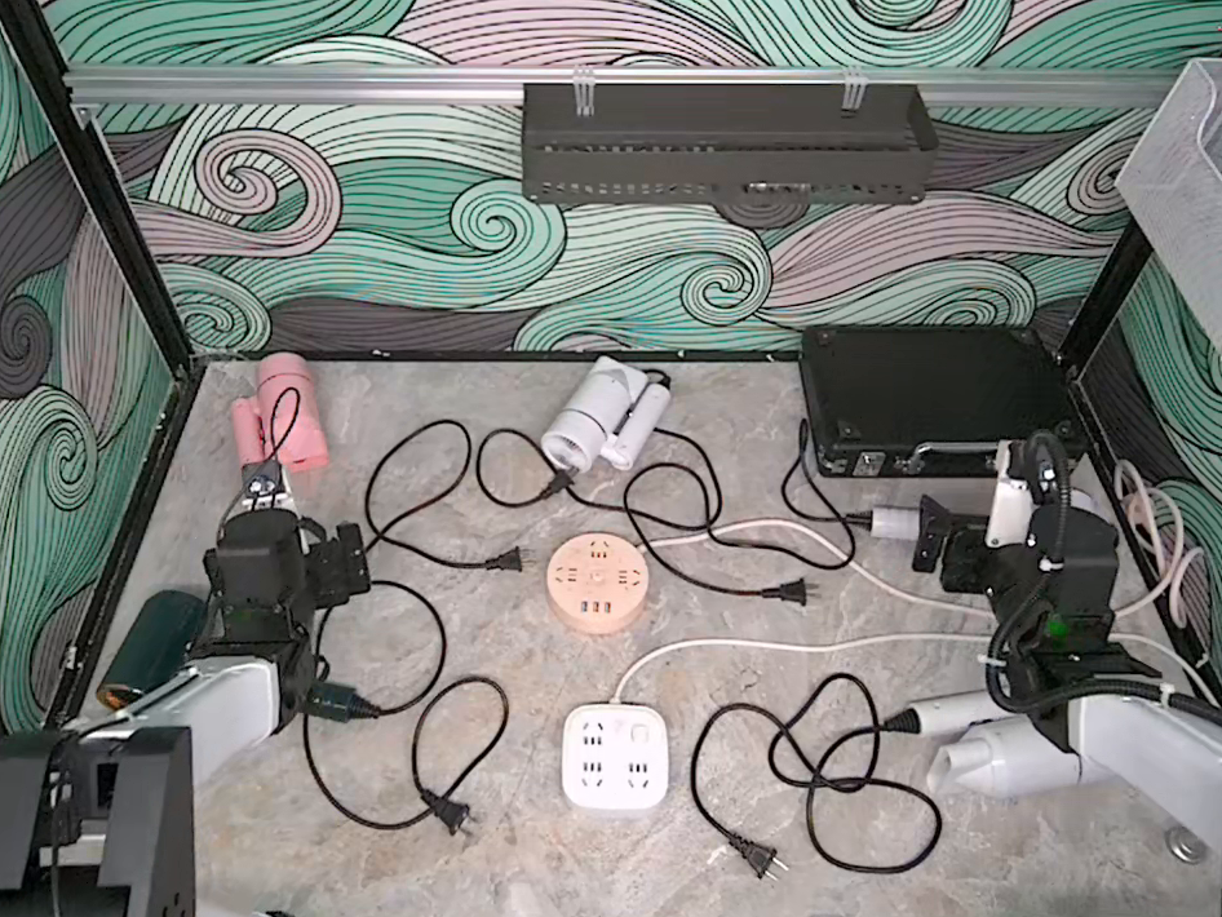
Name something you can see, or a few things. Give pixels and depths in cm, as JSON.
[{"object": "black cord of white dryer", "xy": [783, 590], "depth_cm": 99.4}, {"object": "black cord of green dryer", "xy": [448, 813], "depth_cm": 84.6}, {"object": "white folded hair dryer", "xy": [616, 413], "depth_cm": 112.7}, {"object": "white square power strip", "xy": [616, 757], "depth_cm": 86.8}, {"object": "pink round power strip", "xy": [597, 583], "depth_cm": 98.6}, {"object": "black cord", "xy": [908, 723], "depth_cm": 88.7}]
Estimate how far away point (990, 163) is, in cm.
105.9
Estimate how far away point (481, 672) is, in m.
0.946
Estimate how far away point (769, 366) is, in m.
1.230
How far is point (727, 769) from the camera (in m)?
0.887
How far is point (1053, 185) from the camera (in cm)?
108.7
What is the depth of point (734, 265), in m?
1.179
